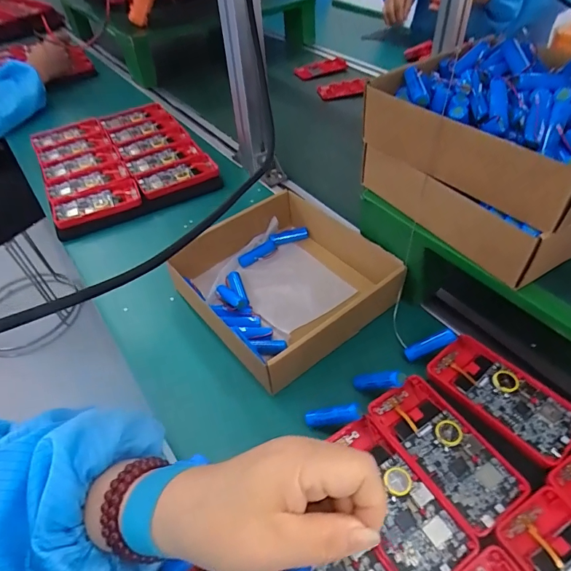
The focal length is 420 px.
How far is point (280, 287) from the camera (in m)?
0.45
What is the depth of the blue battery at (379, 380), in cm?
38.5
